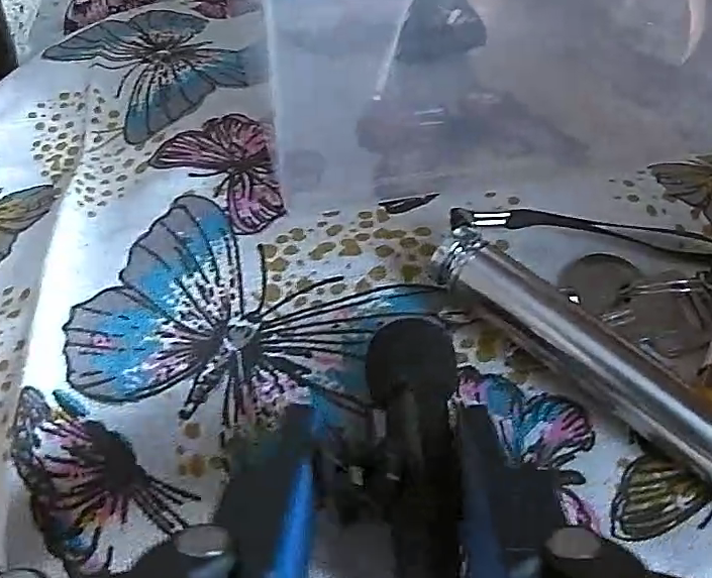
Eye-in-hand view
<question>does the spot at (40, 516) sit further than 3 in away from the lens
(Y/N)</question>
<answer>Y</answer>
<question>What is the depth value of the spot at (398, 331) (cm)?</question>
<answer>13.1 cm.</answer>
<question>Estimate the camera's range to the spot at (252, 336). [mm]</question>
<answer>Roughly 143 mm.</answer>
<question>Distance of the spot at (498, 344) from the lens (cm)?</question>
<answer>I'd estimate 14.3 cm.</answer>
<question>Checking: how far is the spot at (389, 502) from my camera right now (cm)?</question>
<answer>Its depth is about 11.2 cm.</answer>
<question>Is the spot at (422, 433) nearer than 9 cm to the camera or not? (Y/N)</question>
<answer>N</answer>
